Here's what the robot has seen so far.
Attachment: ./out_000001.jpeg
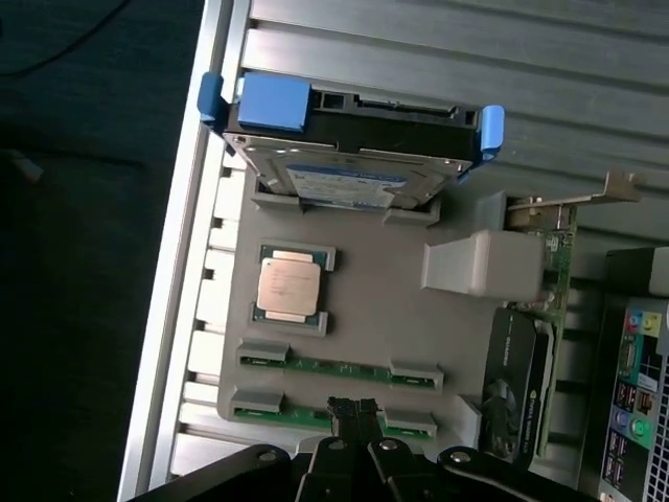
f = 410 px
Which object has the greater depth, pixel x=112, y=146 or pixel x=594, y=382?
The farther one is pixel x=112, y=146.

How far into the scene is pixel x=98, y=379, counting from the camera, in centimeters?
Depth: 115.0 cm.

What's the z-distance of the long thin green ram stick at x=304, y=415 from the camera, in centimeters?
I'd say 29.1 cm.

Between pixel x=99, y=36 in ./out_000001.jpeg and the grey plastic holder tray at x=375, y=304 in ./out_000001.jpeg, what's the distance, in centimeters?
Looks like 133.1 cm.

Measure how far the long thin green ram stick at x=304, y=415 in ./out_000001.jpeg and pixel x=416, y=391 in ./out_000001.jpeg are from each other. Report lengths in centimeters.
It's about 8.3 cm.

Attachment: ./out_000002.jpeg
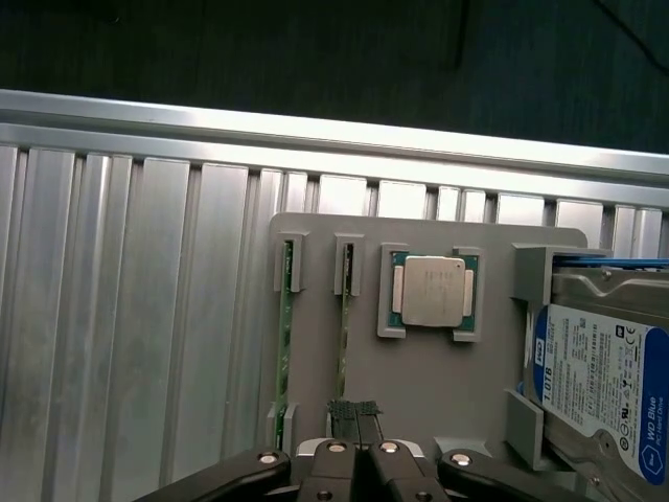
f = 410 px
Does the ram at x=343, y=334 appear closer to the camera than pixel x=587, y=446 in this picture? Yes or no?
no

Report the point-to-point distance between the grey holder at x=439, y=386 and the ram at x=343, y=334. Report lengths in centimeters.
That's roughly 7.3 cm.

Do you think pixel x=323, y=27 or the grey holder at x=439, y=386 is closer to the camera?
I'd say the grey holder at x=439, y=386.

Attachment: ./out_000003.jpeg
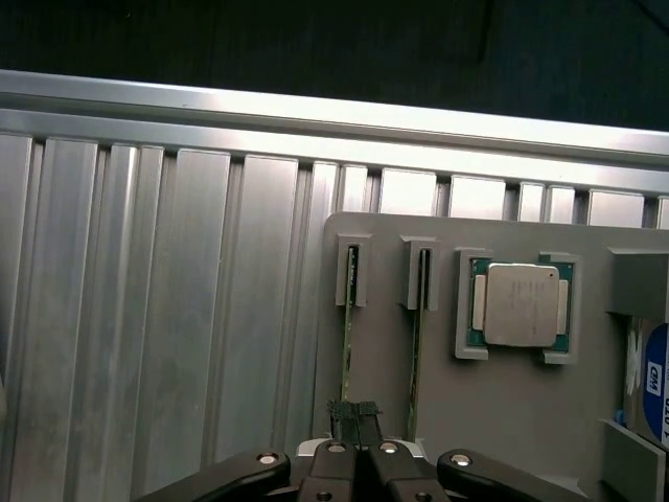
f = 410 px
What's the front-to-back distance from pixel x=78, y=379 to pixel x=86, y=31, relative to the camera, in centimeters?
About 84.2 cm.

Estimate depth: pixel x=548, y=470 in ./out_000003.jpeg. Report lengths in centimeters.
I'd estimate 22.6 cm.

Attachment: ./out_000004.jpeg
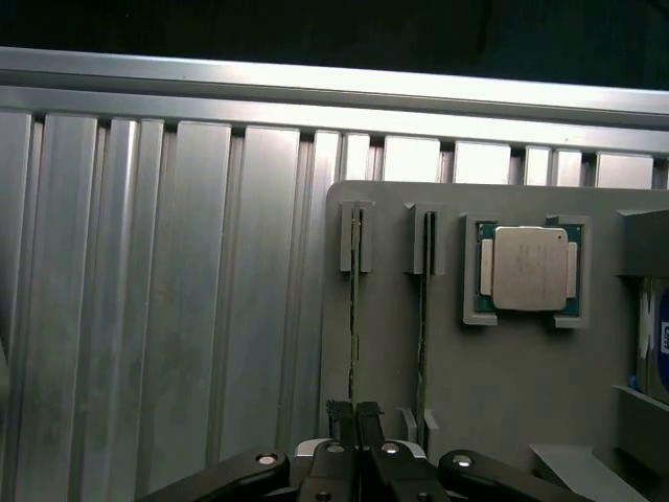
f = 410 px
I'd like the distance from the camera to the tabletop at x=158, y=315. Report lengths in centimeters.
About 23.5 cm.

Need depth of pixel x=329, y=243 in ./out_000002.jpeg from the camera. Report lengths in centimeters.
26.8 cm from the camera.

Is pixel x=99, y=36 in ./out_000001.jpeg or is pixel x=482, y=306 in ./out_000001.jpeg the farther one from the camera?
Pixel x=99, y=36 in ./out_000001.jpeg is farther.

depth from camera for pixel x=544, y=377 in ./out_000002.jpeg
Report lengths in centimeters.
Roughly 23.2 cm.

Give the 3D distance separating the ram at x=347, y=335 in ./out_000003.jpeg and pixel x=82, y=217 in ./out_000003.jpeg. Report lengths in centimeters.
About 16.9 cm apart.

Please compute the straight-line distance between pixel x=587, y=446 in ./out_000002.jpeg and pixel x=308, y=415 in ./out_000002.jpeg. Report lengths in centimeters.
I get 15.5 cm.

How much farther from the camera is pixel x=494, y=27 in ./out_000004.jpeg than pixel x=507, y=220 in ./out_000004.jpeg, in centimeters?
Around 84.5 cm deeper.

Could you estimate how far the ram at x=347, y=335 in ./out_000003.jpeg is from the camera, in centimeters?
The camera is 21.2 cm from the ram at x=347, y=335 in ./out_000003.jpeg.

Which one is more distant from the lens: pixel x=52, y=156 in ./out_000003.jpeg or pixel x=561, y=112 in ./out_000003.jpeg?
Pixel x=561, y=112 in ./out_000003.jpeg, by depth.

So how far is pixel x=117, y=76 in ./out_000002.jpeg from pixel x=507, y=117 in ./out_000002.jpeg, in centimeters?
106.4 cm or so.

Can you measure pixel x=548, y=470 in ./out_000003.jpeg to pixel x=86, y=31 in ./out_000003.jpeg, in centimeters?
My estimate is 135.7 cm.

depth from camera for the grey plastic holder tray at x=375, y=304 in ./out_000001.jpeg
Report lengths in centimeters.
Depth: 30.6 cm.

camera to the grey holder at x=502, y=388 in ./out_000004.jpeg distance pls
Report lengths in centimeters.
Somewhere near 22.1 cm.

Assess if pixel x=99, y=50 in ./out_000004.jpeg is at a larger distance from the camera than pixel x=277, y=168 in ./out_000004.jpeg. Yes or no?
yes

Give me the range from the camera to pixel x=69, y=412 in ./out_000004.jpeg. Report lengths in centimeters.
23.6 cm.

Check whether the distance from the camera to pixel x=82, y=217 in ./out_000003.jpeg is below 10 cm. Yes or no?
no

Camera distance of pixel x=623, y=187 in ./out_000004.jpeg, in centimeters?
That's 22.7 cm.

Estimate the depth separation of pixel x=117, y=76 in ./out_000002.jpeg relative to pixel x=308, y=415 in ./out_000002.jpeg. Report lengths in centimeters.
That's about 83.8 cm.

